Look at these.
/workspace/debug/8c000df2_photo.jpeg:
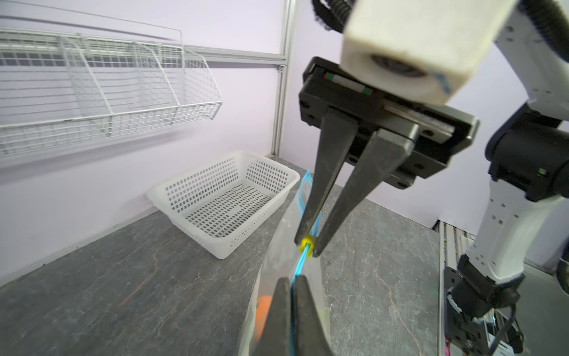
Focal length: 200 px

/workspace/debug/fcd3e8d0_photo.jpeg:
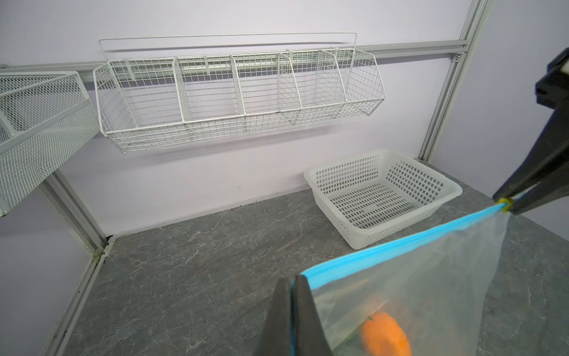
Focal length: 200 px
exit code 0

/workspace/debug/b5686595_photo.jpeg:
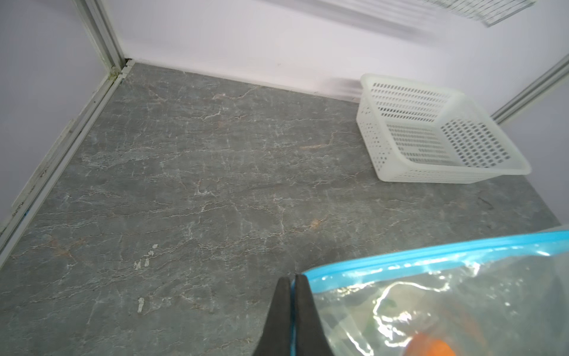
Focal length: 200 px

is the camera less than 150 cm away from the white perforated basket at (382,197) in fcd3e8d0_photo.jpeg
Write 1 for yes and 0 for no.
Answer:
1
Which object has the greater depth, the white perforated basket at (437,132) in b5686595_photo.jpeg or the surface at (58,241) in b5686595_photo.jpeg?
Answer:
white perforated basket at (437,132) in b5686595_photo.jpeg
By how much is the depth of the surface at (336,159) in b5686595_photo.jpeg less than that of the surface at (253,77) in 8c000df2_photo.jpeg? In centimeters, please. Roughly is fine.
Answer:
29
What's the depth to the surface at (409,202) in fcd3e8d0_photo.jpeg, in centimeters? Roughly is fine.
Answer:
63
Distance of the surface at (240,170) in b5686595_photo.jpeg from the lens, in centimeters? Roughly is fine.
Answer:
39
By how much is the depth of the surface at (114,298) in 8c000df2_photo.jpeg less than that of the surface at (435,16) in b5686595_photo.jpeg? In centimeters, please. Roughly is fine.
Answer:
10
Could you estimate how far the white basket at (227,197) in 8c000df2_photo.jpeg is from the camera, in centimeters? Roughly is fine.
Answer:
66
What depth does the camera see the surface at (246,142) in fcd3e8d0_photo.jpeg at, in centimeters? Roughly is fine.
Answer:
59
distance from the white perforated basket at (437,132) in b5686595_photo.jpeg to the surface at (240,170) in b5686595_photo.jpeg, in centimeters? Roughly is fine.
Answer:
59
